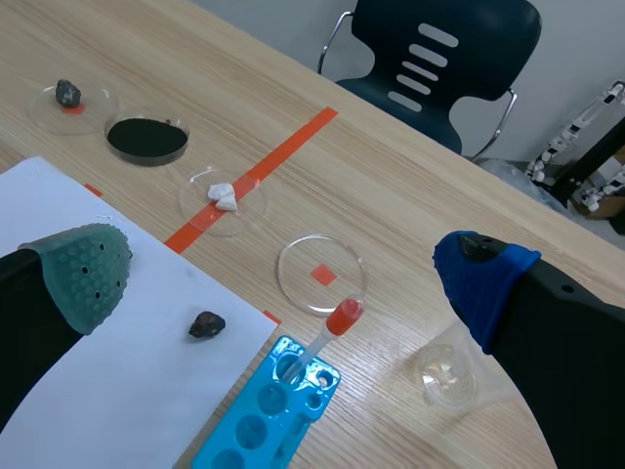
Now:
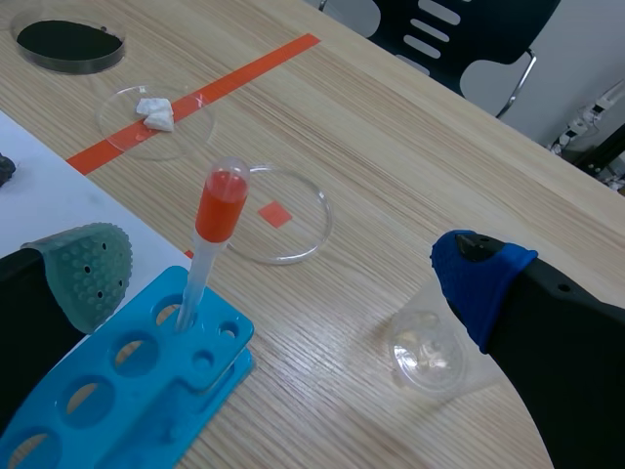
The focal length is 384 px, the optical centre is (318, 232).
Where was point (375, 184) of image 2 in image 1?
[395, 241]
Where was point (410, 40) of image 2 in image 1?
[402, 79]
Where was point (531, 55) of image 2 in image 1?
[512, 93]
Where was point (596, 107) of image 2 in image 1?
[573, 127]
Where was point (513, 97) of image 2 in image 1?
[498, 130]
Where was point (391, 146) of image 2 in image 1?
[404, 206]
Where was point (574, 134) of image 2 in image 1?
[555, 151]
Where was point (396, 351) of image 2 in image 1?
[424, 378]
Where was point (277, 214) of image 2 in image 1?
[325, 274]
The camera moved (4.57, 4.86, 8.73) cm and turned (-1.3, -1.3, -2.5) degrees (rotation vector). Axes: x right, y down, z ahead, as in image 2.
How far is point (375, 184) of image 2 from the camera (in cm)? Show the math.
Same point in image 1: (395, 241)
Lens distortion: small
With the camera's turn undone = (395, 241) rotated by (1.3, 1.3, 2.5) degrees = (404, 236)
Parallax in y = 236 - 184 = 52 px
Pixels from centre = 236 - 232 = 4 px
Depth = (focal length * move down - pixels from centre * move ahead) / parallax = (384 * 4.86 - 4 * 8.73) / 52 = (1866.24 - 34.92) / 52 = 1831.32 / 52 = 35.2 cm
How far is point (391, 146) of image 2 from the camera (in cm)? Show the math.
Same point in image 1: (404, 206)
Lens distortion: small
With the camera's turn undone = (404, 206) rotated by (1.3, 1.3, 2.5) degrees = (415, 201)
Parallax in y = 201 - 146 = 55 px
Pixels from centre = 201 - 232 = -31 px
Depth = (focal length * move down - pixels from centre * move ahead) / parallax = (384 * 4.86 - (-31) * 8.73) / 55 = (1866.24 - (-270.63)) / 55 = 2136.87 / 55 = 38.9 cm
